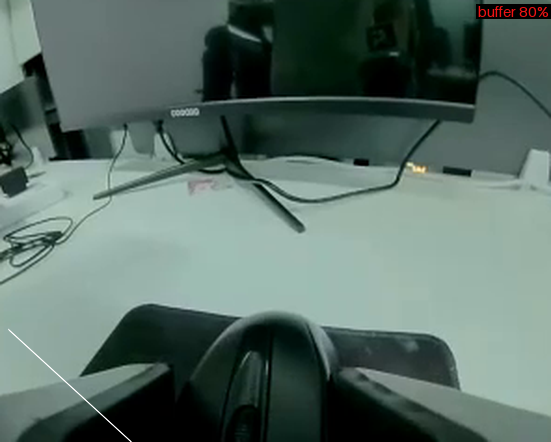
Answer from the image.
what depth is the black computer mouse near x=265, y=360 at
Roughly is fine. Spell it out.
Four inches
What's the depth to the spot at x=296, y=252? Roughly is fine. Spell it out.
Ten inches
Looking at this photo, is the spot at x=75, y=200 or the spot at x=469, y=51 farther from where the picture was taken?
The spot at x=75, y=200
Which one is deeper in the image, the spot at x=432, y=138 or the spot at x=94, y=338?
The spot at x=432, y=138
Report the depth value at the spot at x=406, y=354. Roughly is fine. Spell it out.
Six inches
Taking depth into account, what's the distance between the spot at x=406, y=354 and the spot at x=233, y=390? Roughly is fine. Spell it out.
Four inches
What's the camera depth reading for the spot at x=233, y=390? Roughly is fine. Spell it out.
Four inches
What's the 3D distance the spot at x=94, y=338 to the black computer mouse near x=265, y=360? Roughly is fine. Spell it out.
Six inches
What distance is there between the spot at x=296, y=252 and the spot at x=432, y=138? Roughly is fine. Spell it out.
Eleven inches
